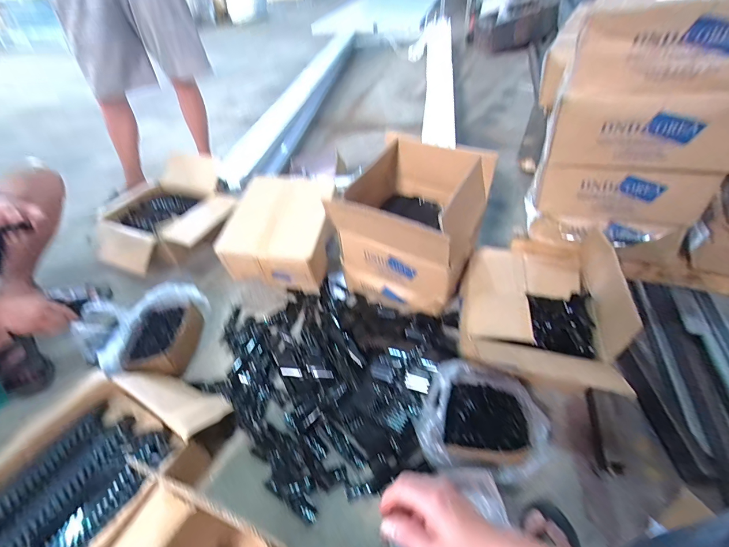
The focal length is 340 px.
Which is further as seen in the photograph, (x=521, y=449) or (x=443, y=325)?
(x=443, y=325)

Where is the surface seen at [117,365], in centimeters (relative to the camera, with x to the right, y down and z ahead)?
(-63.2, 23.5, 86.4)

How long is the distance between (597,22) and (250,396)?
105.7cm

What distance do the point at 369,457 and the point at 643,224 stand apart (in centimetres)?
79.5

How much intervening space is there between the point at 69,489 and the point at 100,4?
1380mm

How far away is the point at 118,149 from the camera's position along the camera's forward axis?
1.427 meters

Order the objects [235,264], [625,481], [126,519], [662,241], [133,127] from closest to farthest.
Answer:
[126,519] → [625,481] → [662,241] → [235,264] → [133,127]

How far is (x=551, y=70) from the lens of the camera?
908 millimetres

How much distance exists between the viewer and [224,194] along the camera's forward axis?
1.328 metres

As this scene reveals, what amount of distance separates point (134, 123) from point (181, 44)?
0.398m

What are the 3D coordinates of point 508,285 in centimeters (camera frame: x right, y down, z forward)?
(37.0, 3.0, 86.6)

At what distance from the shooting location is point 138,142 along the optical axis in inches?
56.90

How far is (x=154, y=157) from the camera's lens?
59.54 inches

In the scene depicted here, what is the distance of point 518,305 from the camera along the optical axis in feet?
2.684

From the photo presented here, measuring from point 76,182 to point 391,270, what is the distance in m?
1.750

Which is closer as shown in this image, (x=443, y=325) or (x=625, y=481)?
(x=625, y=481)

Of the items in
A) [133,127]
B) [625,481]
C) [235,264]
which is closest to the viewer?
[625,481]

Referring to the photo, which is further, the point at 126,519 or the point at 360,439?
the point at 360,439

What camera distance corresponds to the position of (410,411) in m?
0.727

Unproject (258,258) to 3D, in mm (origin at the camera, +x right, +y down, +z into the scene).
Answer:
(-292, -42, 928)

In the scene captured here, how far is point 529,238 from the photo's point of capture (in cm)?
95.6

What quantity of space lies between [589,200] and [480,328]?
38.4 centimetres

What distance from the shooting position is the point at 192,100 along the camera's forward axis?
1.428m
